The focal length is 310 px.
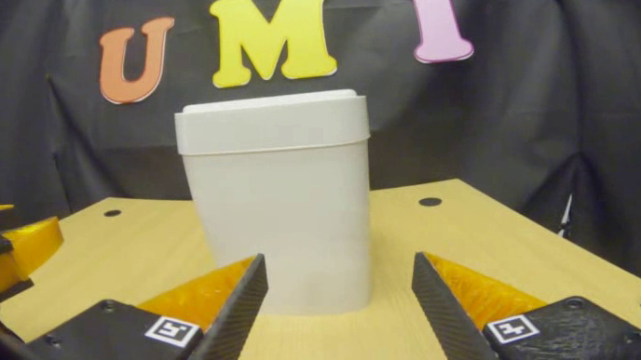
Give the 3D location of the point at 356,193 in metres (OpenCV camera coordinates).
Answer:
(0.033, 0.014, 0.280)

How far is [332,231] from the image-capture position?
28.9 centimetres

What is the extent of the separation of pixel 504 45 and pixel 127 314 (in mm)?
924

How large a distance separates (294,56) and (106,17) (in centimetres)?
73.3

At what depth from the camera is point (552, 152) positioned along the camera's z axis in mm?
682

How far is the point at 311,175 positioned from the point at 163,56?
2.470 ft

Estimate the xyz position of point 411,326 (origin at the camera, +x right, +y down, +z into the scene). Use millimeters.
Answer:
(100, 202, 302)

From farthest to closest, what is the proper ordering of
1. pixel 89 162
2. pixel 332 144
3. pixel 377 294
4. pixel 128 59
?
pixel 89 162 > pixel 128 59 > pixel 377 294 > pixel 332 144

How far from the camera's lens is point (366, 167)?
0.924 feet

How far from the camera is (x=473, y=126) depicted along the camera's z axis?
2.372ft

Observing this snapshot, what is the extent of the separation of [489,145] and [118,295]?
0.927 metres

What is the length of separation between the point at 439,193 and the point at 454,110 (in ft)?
0.834

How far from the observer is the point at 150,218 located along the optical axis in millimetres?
674

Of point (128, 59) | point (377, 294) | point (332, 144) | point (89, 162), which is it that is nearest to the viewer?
point (332, 144)

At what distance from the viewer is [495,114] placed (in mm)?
704

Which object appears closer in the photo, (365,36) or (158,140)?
(365,36)

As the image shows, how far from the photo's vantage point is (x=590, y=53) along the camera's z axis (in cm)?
48.4

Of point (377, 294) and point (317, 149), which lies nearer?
point (317, 149)

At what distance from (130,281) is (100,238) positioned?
234 millimetres

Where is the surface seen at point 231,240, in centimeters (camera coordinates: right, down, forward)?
(-9.1, 7.3, 29.5)

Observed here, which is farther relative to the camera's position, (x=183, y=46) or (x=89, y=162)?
(x=89, y=162)

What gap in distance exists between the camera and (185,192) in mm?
837

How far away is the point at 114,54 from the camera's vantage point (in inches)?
28.20
